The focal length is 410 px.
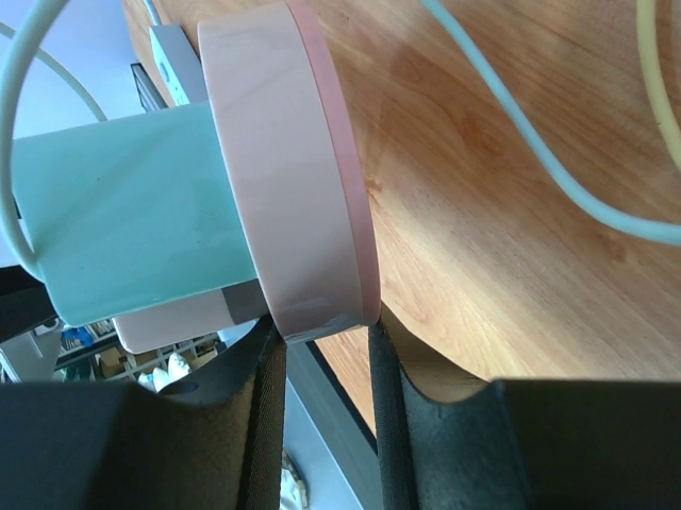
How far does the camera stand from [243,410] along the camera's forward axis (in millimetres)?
65

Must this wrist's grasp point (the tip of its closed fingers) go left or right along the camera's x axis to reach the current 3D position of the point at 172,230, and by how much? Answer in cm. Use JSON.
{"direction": "left", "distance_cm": 3.9}

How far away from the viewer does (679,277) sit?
0.10m

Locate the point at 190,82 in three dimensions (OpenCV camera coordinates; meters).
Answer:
(-0.120, -0.142, 0.340)

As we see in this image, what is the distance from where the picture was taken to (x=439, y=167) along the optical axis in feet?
0.50

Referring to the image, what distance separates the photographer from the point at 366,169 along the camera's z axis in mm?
195

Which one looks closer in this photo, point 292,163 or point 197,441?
point 197,441

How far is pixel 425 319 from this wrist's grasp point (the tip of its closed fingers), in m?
0.07

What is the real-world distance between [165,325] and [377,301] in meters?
0.06

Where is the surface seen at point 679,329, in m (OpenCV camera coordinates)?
(0.084, 0.019, 0.100)

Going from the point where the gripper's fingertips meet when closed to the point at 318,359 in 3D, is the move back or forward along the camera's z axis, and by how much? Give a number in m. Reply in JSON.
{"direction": "forward", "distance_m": 0.228}

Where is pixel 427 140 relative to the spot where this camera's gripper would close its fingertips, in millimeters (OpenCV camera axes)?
(35, -62, 3)

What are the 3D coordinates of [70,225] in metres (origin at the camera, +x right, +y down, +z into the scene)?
(-0.065, -0.007, 0.099)

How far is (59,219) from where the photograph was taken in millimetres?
99

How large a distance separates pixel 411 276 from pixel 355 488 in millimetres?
307

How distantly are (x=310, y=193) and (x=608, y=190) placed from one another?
7.5cm

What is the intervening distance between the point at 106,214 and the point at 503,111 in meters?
0.11

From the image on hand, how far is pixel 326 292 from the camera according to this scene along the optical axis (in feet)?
0.33

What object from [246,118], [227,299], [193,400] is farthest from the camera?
[227,299]

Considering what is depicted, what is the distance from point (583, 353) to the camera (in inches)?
4.96

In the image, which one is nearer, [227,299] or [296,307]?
[296,307]

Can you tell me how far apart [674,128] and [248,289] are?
0.358 ft

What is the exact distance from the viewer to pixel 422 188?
164mm

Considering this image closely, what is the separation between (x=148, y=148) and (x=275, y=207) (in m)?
0.04

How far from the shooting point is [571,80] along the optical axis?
10.0 centimetres

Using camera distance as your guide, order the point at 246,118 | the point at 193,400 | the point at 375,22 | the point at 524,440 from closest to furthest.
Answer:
the point at 524,440 → the point at 193,400 → the point at 246,118 → the point at 375,22

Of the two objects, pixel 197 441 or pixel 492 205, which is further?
pixel 492 205
